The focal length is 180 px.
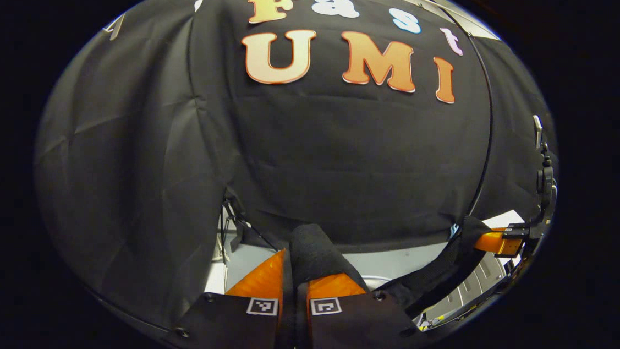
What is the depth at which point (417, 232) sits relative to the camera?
1.06 m

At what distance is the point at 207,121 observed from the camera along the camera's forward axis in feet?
2.13

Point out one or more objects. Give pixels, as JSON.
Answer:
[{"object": "black knit garment", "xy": [316, 248]}]

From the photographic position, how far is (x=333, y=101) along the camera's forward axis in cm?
68.3

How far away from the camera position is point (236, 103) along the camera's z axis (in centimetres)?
68.0

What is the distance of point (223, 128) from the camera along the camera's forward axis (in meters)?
0.72

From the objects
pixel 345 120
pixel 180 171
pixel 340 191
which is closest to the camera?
pixel 180 171

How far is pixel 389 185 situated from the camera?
869mm

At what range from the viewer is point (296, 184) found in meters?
0.88

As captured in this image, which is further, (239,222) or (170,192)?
(239,222)

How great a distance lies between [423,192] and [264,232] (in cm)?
99.9

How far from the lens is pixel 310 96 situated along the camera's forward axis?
672mm

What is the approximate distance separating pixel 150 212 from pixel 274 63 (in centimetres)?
81.4

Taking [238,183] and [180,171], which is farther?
[238,183]

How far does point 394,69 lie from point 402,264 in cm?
130.1

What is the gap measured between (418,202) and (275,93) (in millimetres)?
1047

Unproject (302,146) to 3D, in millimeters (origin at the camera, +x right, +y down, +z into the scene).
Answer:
(-31, -145, 785)

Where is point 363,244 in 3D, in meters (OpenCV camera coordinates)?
(0.374, 0.543, 1.081)
